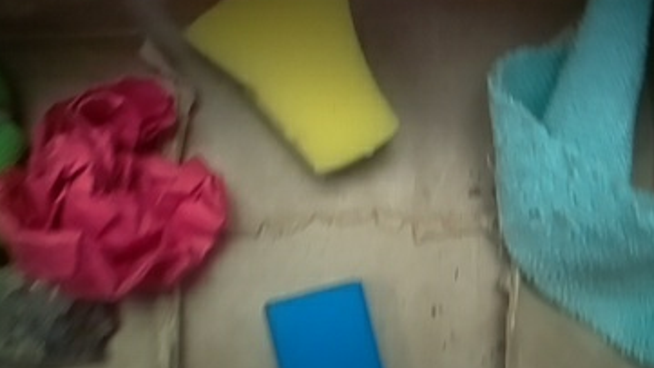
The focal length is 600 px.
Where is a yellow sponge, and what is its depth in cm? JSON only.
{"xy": [281, 35], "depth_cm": 16.2}
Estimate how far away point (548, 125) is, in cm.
14.6
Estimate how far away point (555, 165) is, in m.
0.143
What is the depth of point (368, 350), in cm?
17.5
